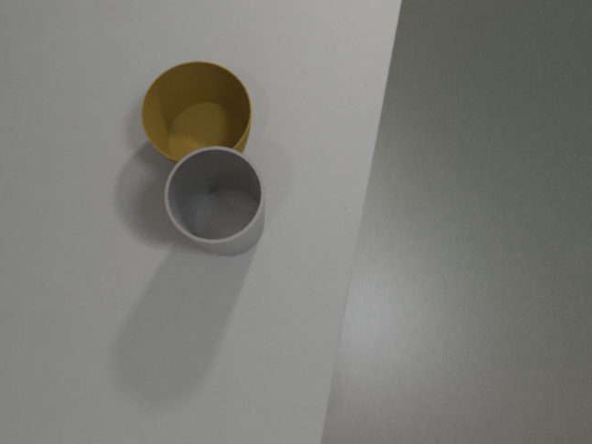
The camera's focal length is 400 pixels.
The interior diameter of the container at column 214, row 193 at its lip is 3 inches.
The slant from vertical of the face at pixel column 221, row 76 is 5°.
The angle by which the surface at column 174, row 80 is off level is 85°.
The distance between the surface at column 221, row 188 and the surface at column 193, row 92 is 5 inches.
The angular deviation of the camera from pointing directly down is 12°.
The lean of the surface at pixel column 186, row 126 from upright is 90°.
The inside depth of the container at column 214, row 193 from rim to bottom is 5 inches.
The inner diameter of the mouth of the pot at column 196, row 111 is 5 inches.
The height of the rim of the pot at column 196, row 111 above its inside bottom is 3 inches.
